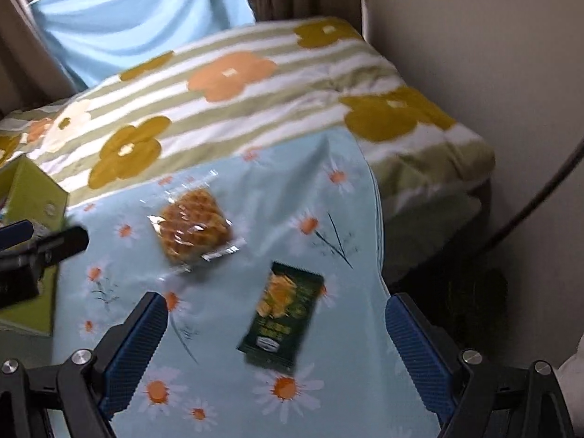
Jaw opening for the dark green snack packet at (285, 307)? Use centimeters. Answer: My estimate is 5.4 cm.
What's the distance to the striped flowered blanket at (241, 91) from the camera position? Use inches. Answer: 32.2 in.
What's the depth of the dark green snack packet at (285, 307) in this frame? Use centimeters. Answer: Looks like 27.4 cm.
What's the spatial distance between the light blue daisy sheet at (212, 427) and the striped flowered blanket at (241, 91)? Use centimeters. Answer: approx 84.0 cm
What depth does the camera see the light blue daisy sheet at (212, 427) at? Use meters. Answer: About 0.224 m from the camera.
